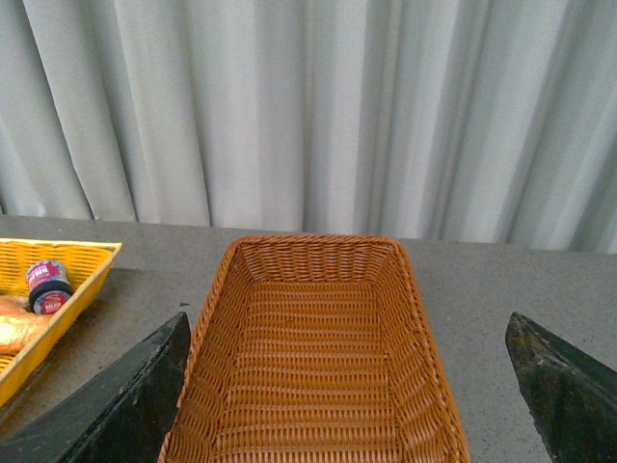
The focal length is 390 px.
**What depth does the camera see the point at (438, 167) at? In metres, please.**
0.631

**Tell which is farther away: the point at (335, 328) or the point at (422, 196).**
point at (422, 196)

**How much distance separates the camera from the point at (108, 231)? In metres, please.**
0.706

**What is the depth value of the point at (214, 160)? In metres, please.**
0.661

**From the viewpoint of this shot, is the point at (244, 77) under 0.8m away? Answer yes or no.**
Yes

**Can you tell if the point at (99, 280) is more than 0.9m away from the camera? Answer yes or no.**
No

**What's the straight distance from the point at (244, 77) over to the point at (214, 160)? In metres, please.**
0.155

